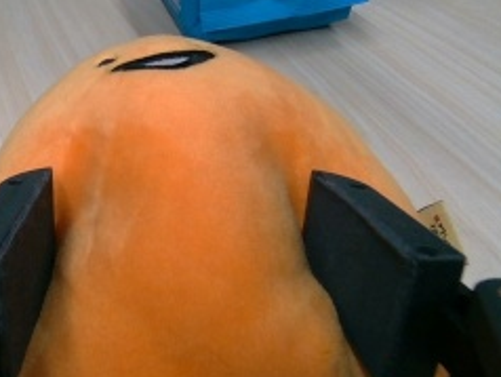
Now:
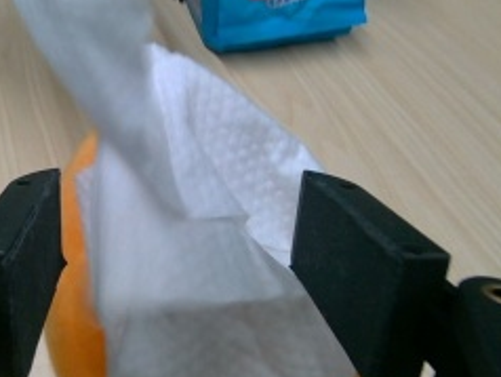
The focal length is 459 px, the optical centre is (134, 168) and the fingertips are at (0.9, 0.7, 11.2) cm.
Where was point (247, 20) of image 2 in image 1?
[233, 1]
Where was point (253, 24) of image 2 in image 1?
[240, 6]
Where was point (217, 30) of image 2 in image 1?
[200, 14]
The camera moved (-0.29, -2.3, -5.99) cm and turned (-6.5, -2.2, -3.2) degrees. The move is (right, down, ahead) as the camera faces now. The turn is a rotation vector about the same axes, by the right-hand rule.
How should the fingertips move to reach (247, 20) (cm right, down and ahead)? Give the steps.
Same point in image 1: (233, 1)
Lens distortion: small
Corrected for the turn = (233, 1) rotated by (6.5, 2.2, 3.2) degrees = (268, -56)
Shift in y = -56 - 20 = -76 px
Pixels from centre = -56 - 168 = -224 px
Depth = (focal length * move down - pixels from centre * move ahead) / shift = (459 * (-2.3) - (-224) * (-5.99)) / (-76) = (-1055.7 - 1341.76) / (-76) = -2397.46 / (-76) = 31.5 cm
Right of the camera = (x - centre x) * depth / focal length = (247 - 134) * 31.5 / 459 = 7.8 cm
Down from the camera = (y - centre y) * depth / focal length = (20 - 168) * 31.5 / 459 = -10.2 cm
From the fingertips = (right, down, depth) - fingertips = (7.8, -10.2, 31.5) - (0.9, 0.7, 11.2) = (6.9, -10.9, 20.3) cm
Between the fingers? no
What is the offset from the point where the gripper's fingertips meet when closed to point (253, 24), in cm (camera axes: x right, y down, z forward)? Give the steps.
Same point in image 1: (240, 6)
Lens distortion: small
Corrected for the turn = (240, 6) rotated by (6.5, 2.2, 3.2) degrees = (275, -50)
Shift in y = -50 - 24 = -74 px
Pixels from centre = -50 - 168 = -218 px
Depth = (focal length * move down - pixels from centre * move ahead) / shift = (459 * (-2.3) - (-218) * (-5.99)) / (-74) = (-1055.7 - 1305.82) / (-74) = -2361.52 / (-74) = 31.9 cm
Right of the camera = (x - centre x) * depth / focal length = (253 - 134) * 31.9 / 459 = 8.3 cm
Down from the camera = (y - centre y) * depth / focal length = (24 - 168) * 31.9 / 459 = -10.0 cm
From the fingertips = (right, down, depth) - fingertips = (8.3, -10.0, 31.9) - (0.9, 0.7, 11.2) = (7.4, -10.7, 20.7) cm
Between the fingers? no
